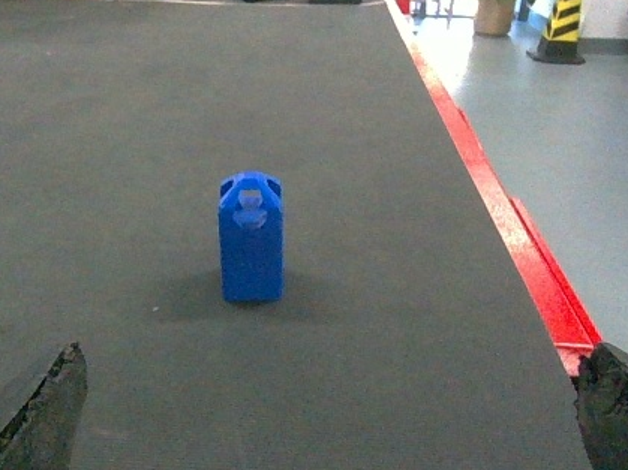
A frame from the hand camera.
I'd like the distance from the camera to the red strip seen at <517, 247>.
About 54.2 cm
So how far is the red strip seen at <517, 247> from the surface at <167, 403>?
About 33.6 cm
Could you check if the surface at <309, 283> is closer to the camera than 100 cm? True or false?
True
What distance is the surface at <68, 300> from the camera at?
About 44.4 cm
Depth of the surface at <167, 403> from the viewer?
About 36.4 cm
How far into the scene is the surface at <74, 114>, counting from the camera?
About 78.1 cm
